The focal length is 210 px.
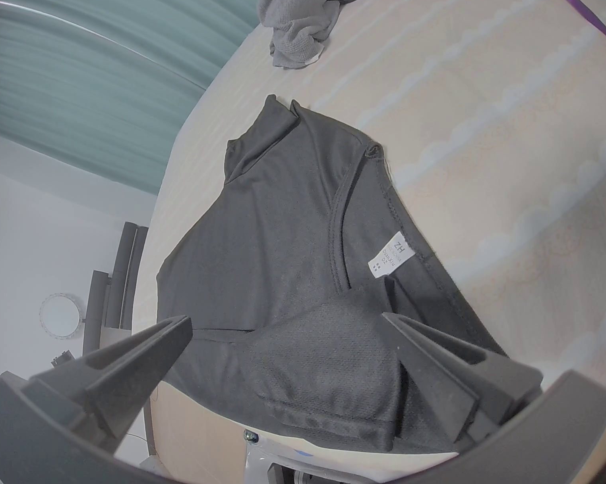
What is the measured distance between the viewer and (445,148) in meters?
0.125

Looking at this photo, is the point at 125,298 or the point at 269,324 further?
the point at 125,298

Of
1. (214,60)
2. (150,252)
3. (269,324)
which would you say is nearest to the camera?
(269,324)

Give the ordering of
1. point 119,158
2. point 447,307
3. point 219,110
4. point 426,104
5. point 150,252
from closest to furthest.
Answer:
point 447,307 < point 426,104 < point 219,110 < point 150,252 < point 119,158

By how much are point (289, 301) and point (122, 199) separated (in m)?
2.726

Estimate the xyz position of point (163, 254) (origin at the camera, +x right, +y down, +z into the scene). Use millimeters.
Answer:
(-423, 48, 543)

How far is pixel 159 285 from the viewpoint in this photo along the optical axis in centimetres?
48.8

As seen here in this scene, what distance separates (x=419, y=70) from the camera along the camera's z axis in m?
0.141

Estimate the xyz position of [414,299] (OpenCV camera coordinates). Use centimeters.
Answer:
(7.1, 3.7, 12.3)

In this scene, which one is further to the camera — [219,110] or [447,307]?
[219,110]

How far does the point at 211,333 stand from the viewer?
0.265m

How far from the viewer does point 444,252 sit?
11.8 cm

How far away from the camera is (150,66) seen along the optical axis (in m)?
0.932

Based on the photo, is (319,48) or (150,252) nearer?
(319,48)

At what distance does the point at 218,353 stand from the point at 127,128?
7.331 feet

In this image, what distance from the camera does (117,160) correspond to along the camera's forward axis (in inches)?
63.48

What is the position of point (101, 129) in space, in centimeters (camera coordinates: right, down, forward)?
(-193.9, -104.0, 122.2)

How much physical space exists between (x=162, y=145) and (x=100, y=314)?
186.1cm

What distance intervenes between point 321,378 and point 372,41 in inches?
14.32

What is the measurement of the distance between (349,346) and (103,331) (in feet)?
8.749

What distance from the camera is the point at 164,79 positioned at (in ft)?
3.492

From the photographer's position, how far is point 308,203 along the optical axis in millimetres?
196

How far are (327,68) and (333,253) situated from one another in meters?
0.259
